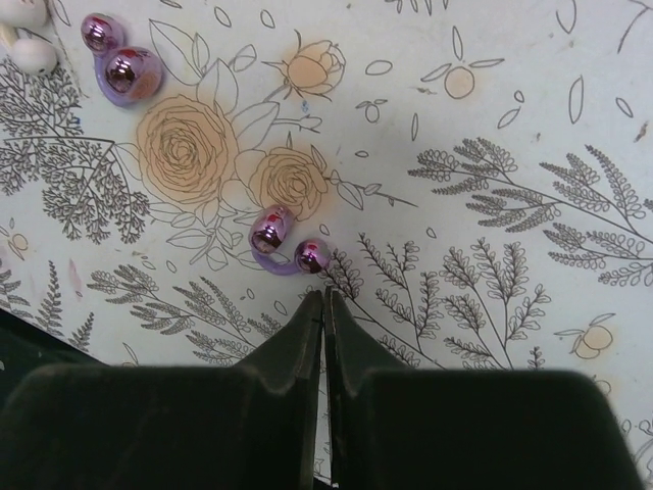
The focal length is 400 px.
Q1. distance the point at (247, 336) and the point at (234, 270)
(Unit: inches) Digits only.
A1. 1.1

Q2. i need the depth for the point at (78, 70)
(Unit: inches) Digits only.
A2. 5.7

Q3. Range to the point at (510, 312) (inches)? Digits only.
A3. 5.6

Q4. By what amount is the point at (234, 270) deeper than the point at (518, 117) (inches)? Digits only.
A4. 1.3

